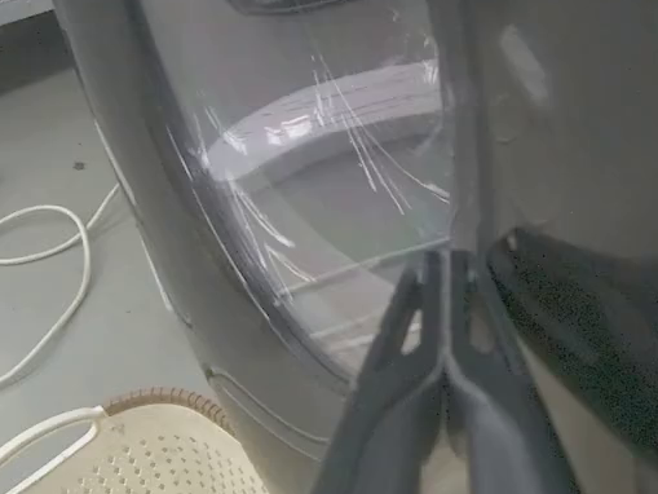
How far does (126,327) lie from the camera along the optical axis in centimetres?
78.9

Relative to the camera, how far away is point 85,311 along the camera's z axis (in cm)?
81.2

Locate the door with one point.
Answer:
[643, 97]

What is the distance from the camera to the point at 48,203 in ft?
3.19

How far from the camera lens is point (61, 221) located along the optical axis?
3.071 ft

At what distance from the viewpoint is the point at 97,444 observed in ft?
1.73

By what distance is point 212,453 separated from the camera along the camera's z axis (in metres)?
0.54

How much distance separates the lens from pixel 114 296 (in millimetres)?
826
